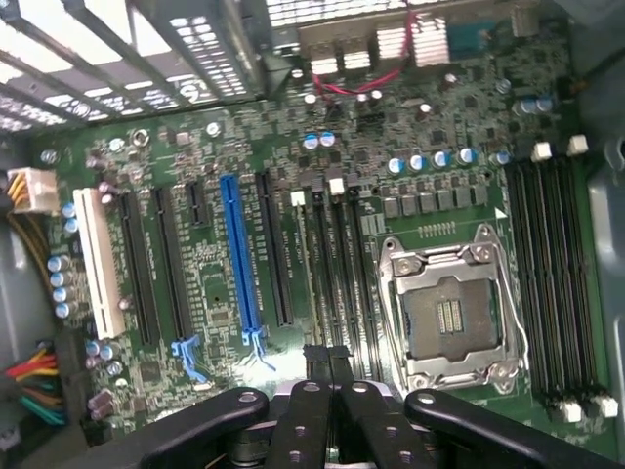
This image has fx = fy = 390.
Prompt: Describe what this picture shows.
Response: A black gripper is held over a green computer motherboard inside a metal case, with expansion slots, memory slots and a processor socket in view.

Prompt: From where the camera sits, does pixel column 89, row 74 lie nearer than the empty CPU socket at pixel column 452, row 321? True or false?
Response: true

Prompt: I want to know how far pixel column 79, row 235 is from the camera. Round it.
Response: 9 inches

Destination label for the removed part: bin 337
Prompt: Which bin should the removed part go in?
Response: The removed part should go in bin 337.

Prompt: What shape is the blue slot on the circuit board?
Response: It is a long, narrow rectangle.

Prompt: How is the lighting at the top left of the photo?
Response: Very bright, partly overexposed

